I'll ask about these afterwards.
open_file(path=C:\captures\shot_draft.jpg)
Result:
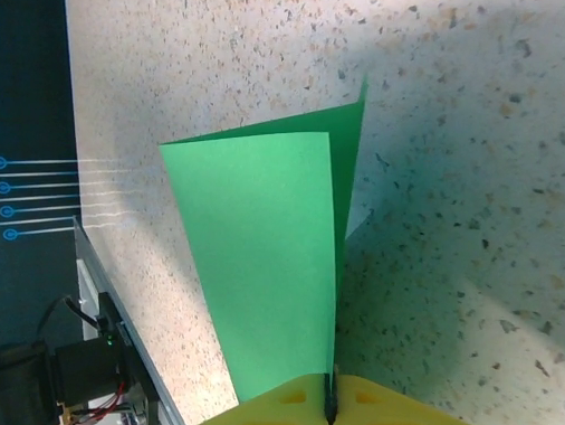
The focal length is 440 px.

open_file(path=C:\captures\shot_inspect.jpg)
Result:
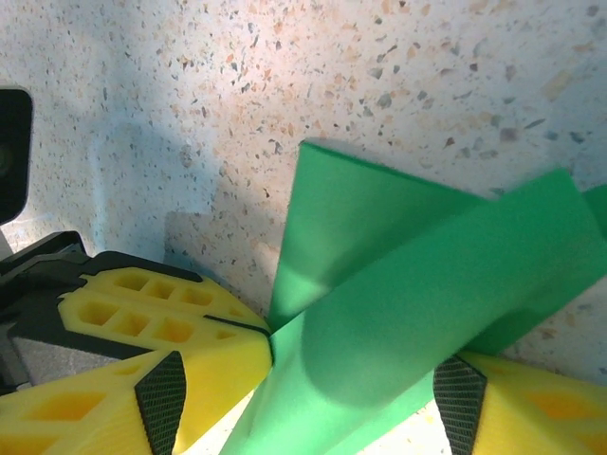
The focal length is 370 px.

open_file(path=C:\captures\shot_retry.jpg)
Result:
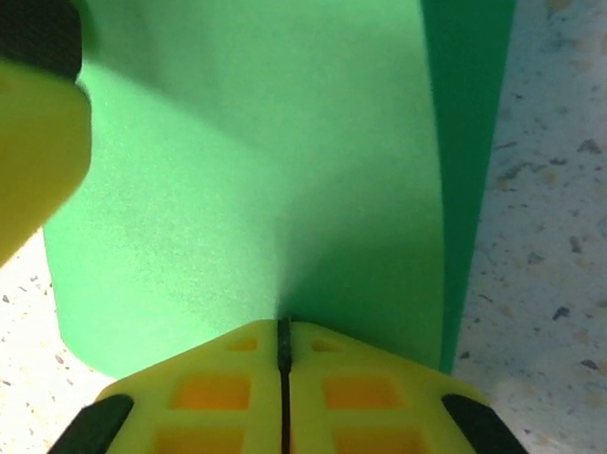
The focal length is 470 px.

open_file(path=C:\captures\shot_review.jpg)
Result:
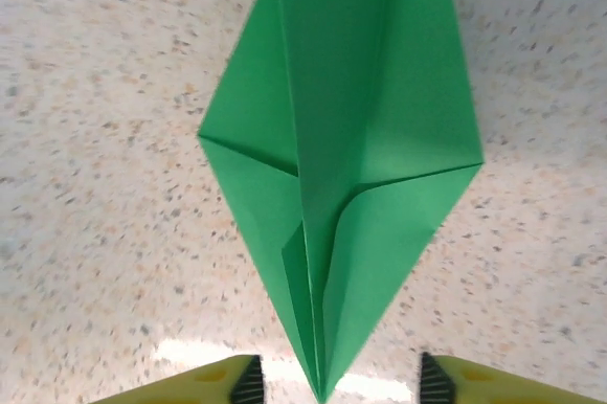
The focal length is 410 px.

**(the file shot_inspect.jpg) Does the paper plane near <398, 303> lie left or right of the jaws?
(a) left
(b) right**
b

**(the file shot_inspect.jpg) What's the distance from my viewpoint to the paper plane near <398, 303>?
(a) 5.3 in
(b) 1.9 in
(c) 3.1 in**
c

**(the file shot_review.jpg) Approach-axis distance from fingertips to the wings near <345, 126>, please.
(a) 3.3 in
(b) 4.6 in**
a

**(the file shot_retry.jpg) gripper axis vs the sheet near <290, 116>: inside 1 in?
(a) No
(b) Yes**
a

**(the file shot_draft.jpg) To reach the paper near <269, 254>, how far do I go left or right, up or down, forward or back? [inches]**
left 0.6 in, up 0.7 in and forward 1.2 in

